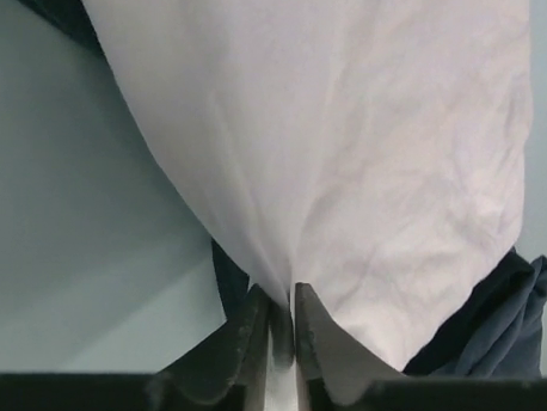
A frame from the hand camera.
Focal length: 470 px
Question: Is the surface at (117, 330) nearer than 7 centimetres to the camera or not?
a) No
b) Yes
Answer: a) No

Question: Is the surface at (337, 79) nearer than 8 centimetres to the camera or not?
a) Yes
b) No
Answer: b) No

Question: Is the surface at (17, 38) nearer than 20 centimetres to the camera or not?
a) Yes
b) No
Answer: a) Yes

